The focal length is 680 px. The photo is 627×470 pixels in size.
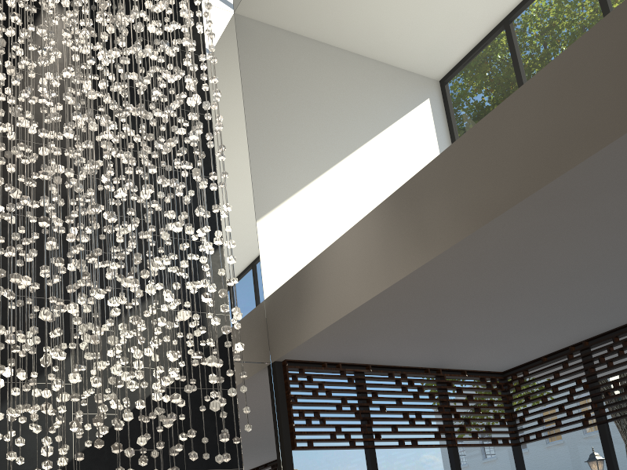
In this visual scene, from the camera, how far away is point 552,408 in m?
5.38

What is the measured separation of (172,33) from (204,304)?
2306 mm

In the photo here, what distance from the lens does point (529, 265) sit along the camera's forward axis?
376 cm

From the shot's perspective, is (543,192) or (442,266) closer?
(543,192)

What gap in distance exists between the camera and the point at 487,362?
553cm

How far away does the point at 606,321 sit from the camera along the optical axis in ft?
16.0

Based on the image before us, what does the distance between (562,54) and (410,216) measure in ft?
3.48

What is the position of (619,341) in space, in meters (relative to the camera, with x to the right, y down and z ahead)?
(2.25, 0.79, 5.01)

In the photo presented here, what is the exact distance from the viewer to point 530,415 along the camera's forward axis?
5.56m

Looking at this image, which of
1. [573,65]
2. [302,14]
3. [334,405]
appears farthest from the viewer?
[302,14]

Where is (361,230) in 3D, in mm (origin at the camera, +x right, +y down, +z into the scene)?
(283, -19, 4115)

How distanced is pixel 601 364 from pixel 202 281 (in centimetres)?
341

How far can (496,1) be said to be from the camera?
6.57 metres

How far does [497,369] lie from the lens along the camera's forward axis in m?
5.78

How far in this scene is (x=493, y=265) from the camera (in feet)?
12.1

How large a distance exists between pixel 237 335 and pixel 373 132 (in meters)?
2.61

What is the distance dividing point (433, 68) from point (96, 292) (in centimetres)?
529

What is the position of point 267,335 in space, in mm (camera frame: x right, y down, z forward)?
(-342, 751, 5058)

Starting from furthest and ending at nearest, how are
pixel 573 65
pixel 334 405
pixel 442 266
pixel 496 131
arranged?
pixel 334 405 → pixel 442 266 → pixel 496 131 → pixel 573 65

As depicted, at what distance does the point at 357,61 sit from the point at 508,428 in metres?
3.67

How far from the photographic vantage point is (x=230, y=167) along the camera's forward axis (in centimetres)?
547

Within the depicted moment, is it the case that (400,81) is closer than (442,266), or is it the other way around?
(442,266)
